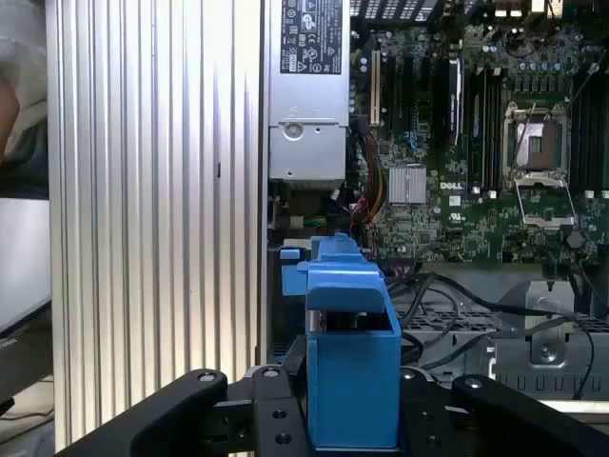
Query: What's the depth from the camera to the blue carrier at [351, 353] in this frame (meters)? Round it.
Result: 0.10 m
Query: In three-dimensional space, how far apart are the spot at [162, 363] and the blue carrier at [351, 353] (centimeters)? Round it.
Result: 44 cm
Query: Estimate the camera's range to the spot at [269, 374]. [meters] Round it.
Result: 0.11 m
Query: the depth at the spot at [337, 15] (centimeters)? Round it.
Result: 30 cm
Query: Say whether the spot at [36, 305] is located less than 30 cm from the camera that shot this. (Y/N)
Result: N
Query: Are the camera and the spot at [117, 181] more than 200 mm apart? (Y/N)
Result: Y
